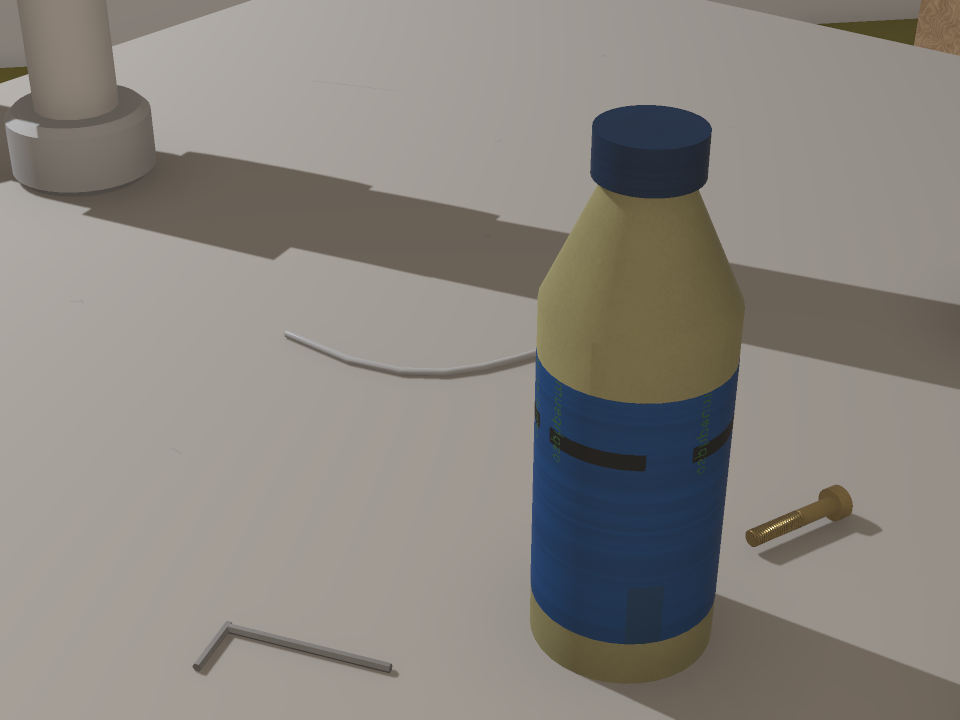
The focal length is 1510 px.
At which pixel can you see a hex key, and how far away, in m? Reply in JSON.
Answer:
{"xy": [287, 644], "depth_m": 0.451}

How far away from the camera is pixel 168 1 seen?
3460 millimetres

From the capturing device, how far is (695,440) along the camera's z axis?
0.40m

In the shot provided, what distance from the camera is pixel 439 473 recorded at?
0.53 m

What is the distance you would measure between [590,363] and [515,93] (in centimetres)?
48.6

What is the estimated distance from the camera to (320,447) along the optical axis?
0.54m

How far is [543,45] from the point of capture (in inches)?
36.29

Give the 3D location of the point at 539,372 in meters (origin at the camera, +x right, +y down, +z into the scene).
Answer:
(0.016, 0.003, 0.411)

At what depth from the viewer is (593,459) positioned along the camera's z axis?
1.322 feet

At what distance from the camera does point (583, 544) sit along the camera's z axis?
1.372 ft

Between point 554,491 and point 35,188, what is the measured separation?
406mm

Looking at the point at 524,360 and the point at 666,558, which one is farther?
the point at 524,360

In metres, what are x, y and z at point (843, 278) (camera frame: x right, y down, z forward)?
(0.158, -0.035, 0.659)

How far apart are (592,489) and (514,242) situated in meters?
0.29

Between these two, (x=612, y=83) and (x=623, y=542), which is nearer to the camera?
(x=623, y=542)

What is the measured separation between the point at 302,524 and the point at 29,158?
306 mm

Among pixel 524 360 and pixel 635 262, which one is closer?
pixel 635 262

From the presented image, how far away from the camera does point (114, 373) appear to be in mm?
588
